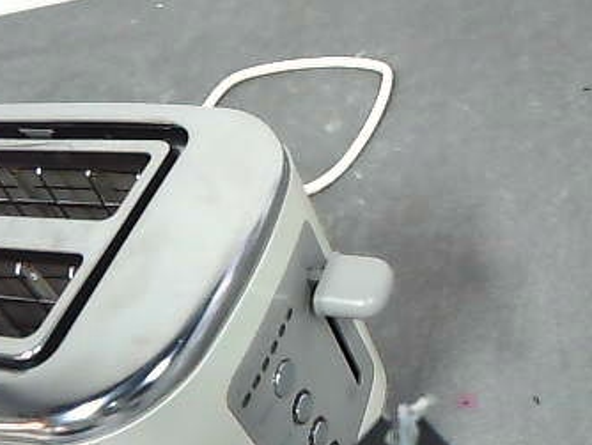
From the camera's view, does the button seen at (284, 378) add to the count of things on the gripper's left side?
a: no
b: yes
b: yes
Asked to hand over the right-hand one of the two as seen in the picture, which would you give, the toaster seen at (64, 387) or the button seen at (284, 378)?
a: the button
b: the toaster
a: the button
